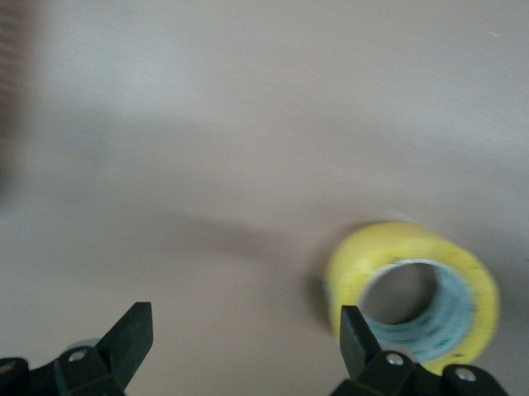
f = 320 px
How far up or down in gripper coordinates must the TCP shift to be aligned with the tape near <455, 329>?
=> Down 3.8 cm
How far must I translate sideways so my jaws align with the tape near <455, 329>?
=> Right 14.8 cm
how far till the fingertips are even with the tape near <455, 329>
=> 6.6 cm
